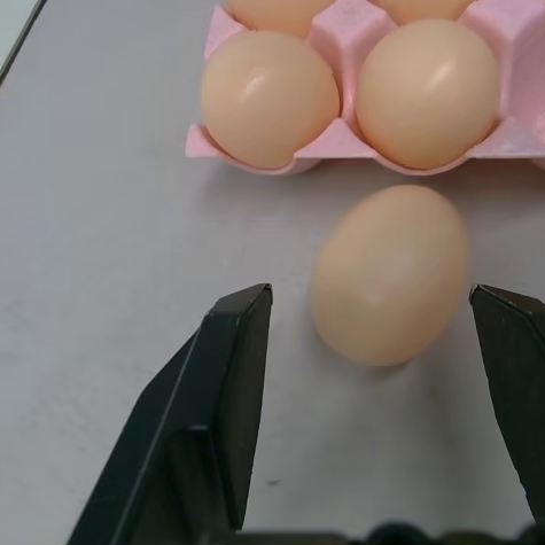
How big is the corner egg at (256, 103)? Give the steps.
Real span ≈ 3.7 cm
Endpoints: (217, 143), (312, 48)
Apparent span = sqrt((312 - 217)^2 + (143 - 48)^2) = 134 px
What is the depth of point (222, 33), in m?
0.138
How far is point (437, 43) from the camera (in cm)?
10.6
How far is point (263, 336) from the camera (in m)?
0.098
